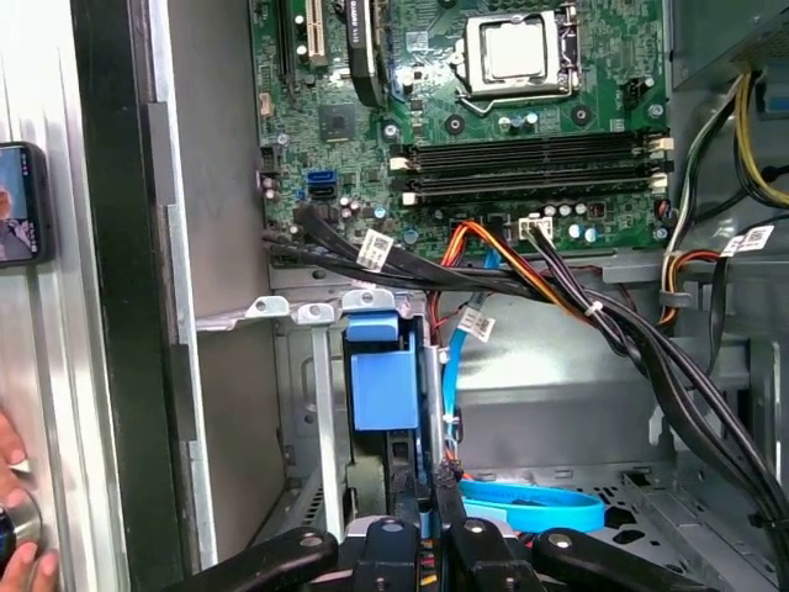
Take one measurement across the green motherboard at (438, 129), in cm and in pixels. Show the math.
Actual span ≈ 24.3 cm
Opposite edges: (259, 129), (667, 129)
Span in pixels = 667 − 259 = 408 px
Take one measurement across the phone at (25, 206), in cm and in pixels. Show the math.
Actual span ≈ 7.9 cm
Opposite edges: (25, 143), (25, 265)
Span in pixels = 265 − 143 = 122 px
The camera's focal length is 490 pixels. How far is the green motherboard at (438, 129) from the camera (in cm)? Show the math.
Depth = focal length × actual span ÷ span in pixels = 490 × 24.3 ÷ 408 = 29.2 cm
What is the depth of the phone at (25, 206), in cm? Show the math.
Depth = focal length × actual span ÷ span in pixels = 490 × 7.9 ÷ 122 = 31.7 cm
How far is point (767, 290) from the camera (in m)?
0.211
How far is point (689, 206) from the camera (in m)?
0.283
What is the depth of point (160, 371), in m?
0.149
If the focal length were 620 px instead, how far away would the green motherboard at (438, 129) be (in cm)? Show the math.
Depth = focal length × actual span ÷ span in pixels = 620 × 24.3 ÷ 408 = 36.9 cm
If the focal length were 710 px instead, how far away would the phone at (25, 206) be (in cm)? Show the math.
Depth = focal length × actual span ÷ span in pixels = 710 × 7.9 ÷ 122 = 46.0 cm
